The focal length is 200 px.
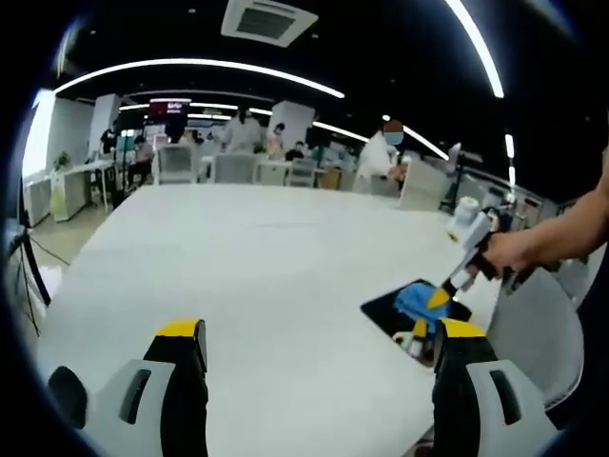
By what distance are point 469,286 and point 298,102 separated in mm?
5412

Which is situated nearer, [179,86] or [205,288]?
[205,288]

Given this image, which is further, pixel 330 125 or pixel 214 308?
pixel 330 125

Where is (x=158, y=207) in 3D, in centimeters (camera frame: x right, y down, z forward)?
(-56.1, -8.6, 56.0)

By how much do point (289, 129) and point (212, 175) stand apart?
354.9cm

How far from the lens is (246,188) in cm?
99.4

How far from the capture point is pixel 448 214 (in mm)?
1687

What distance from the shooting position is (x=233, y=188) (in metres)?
0.97

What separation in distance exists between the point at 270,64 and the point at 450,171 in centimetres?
372.1

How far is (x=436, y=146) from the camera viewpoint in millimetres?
4547

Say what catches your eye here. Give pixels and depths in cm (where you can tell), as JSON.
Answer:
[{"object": "air vent", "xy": [268, 19]}, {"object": "large white table", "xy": [257, 276], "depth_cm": 34.6}]

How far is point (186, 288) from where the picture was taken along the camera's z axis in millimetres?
269

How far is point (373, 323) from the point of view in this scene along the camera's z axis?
282mm

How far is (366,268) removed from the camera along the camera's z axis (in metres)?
0.45

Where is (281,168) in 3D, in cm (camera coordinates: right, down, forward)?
(-54.6, -101.9, 312.6)

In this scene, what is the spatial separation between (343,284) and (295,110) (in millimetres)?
5187

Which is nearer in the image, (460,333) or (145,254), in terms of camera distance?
(460,333)

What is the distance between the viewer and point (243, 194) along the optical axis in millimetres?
873
